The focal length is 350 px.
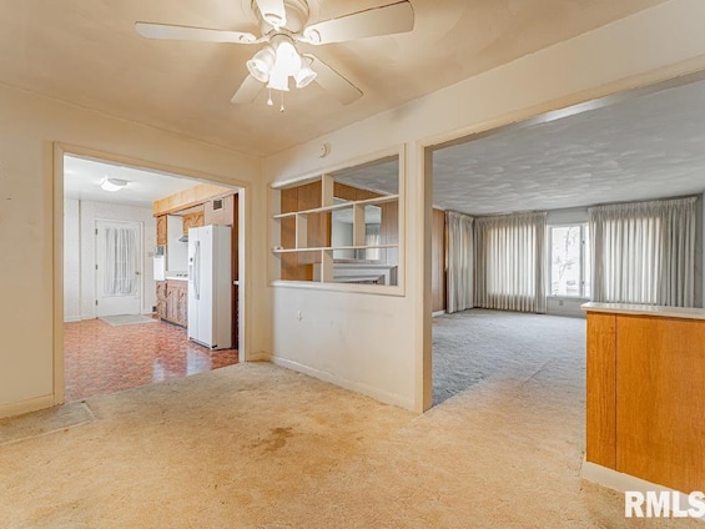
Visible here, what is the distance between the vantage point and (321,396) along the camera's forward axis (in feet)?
9.86

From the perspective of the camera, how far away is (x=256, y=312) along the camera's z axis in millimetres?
4110

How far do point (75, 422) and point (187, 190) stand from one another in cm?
439

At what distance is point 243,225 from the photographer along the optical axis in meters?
3.98

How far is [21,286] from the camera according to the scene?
2.51 metres

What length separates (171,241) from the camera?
715 centimetres

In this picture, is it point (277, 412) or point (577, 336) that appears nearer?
point (277, 412)

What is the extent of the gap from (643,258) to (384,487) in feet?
25.5

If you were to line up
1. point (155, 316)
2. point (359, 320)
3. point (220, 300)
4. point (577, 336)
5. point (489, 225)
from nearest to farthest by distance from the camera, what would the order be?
point (359, 320), point (220, 300), point (577, 336), point (155, 316), point (489, 225)

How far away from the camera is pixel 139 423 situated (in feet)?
7.85

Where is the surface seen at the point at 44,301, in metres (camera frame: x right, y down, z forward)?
(-2.42, 0.29, 2.62)

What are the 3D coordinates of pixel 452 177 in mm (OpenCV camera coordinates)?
(1484, -1302, 5280)

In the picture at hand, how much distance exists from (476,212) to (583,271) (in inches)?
104

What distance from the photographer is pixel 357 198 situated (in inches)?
238

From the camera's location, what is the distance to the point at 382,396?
2.91 metres

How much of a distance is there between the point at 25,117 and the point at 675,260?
9.52 m

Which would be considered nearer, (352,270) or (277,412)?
(277,412)

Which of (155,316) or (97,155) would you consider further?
(155,316)

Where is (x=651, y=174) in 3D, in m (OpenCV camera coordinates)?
(4.27, -1.30, 5.16)

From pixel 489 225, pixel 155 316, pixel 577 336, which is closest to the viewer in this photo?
pixel 577 336

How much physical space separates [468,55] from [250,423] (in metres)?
2.82

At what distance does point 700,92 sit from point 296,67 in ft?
10.1

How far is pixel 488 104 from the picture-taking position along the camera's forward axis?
237cm
